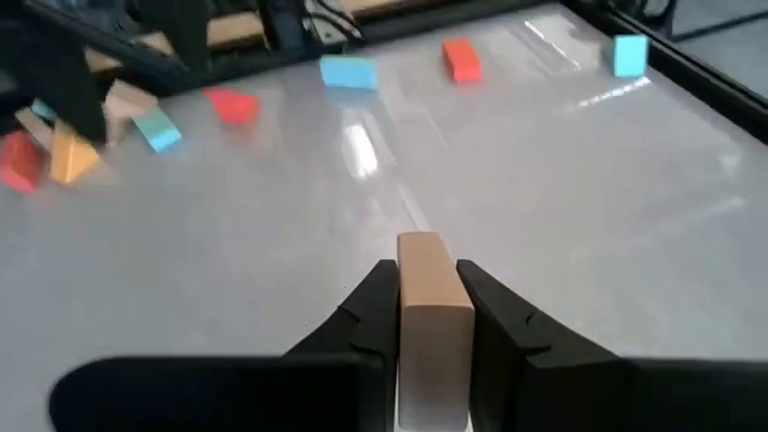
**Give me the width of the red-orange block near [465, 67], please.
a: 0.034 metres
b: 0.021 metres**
a: 0.034 metres

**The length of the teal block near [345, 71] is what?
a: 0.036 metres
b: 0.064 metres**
b: 0.064 metres

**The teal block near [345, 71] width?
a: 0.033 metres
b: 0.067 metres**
a: 0.033 metres

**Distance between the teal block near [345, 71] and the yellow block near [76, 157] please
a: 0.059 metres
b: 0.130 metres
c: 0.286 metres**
c: 0.286 metres

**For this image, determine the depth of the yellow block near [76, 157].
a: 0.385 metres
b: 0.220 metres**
a: 0.385 metres

